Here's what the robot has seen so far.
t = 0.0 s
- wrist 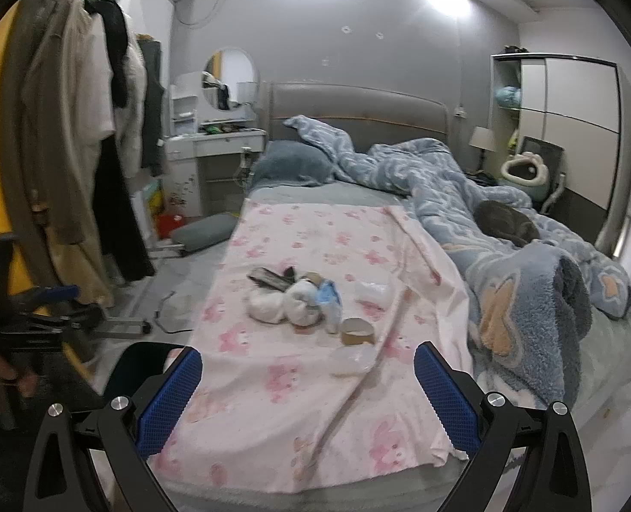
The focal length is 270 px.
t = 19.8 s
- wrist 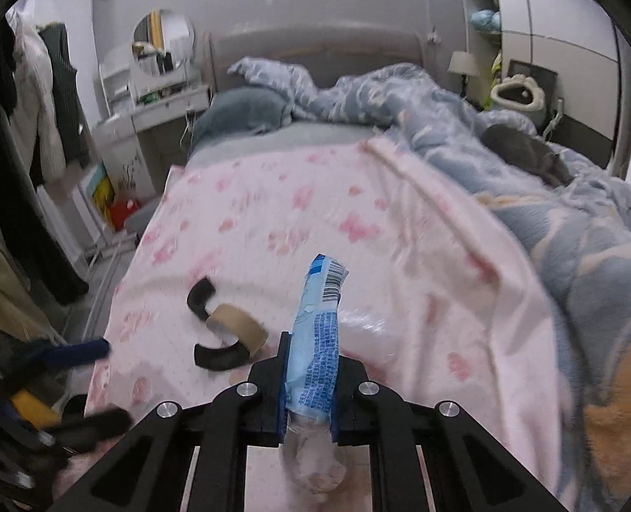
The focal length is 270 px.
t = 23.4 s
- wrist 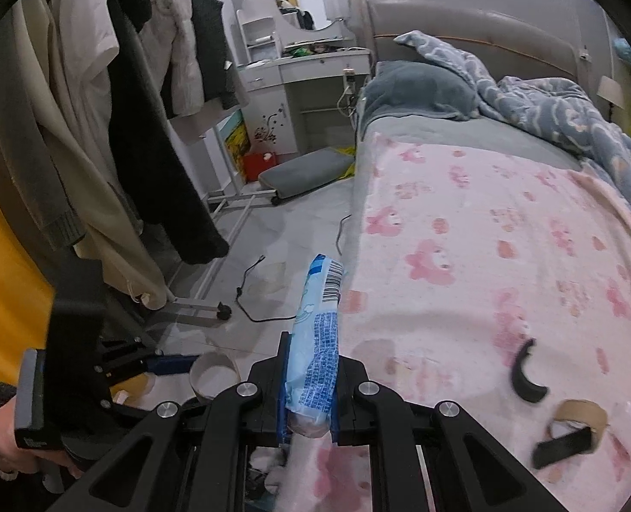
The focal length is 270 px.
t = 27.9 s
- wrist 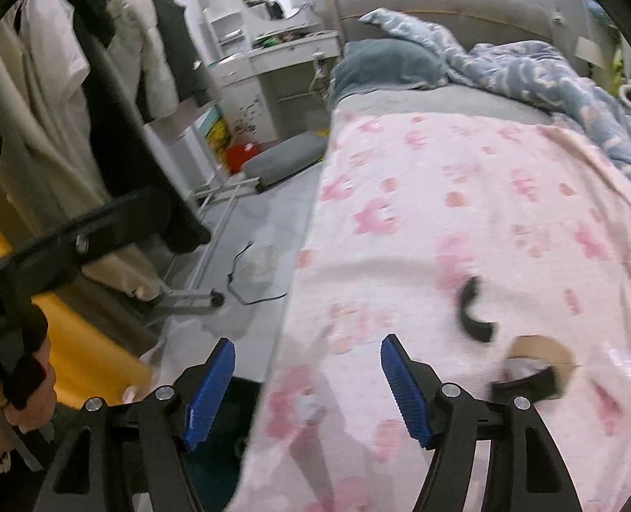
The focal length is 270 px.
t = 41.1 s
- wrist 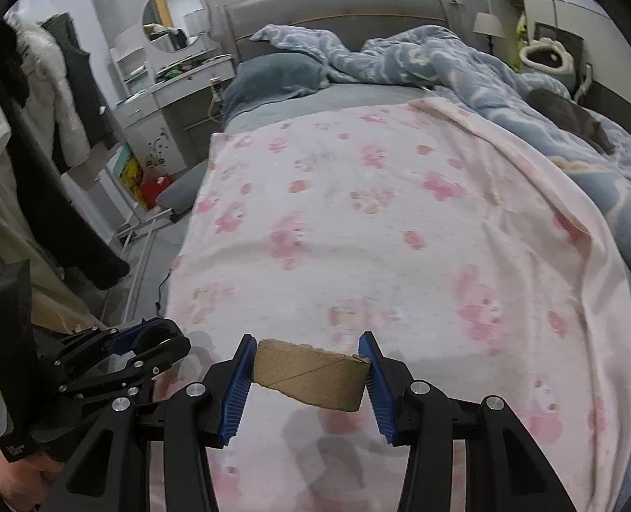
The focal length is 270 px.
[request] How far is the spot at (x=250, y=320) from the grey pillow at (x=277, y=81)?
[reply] 90.1 centimeters
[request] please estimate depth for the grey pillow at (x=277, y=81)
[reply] 79.3 centimeters
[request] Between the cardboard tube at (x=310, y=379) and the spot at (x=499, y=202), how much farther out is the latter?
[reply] 14.3 centimeters
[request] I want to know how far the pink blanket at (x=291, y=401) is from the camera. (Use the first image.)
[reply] 26.4 centimeters
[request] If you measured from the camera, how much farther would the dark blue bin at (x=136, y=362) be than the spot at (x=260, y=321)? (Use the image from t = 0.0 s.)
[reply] 11.2 centimeters
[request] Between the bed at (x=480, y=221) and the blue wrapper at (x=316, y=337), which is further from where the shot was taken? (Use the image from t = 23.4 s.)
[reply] the bed
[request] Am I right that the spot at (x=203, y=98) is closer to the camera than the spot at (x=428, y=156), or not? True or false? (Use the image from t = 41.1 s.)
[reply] false
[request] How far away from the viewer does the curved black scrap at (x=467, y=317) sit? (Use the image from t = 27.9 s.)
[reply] 16.2 centimeters
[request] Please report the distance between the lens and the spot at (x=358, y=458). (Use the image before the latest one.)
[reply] 12.7 centimeters
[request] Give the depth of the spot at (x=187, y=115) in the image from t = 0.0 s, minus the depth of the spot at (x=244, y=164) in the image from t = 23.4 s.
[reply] 23.6 centimeters
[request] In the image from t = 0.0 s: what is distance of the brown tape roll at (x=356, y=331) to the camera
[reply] 33.8 centimeters
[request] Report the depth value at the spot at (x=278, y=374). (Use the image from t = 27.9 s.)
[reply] 19.6 centimeters
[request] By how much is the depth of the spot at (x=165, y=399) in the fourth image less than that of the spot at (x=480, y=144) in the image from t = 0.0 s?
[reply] 188.1 centimeters
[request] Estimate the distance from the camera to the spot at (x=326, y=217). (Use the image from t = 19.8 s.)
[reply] 36.0 centimeters
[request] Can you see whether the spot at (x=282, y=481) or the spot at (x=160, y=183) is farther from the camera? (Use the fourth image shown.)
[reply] the spot at (x=160, y=183)
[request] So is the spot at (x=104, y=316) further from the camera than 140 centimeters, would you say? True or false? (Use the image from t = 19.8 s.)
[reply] false
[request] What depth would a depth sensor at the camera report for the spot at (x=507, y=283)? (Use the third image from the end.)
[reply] 20.8 centimeters
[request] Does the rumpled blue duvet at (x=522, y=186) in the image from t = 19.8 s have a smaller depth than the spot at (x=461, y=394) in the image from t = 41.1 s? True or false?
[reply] false
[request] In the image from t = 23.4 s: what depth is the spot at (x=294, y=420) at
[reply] 7.5 centimeters
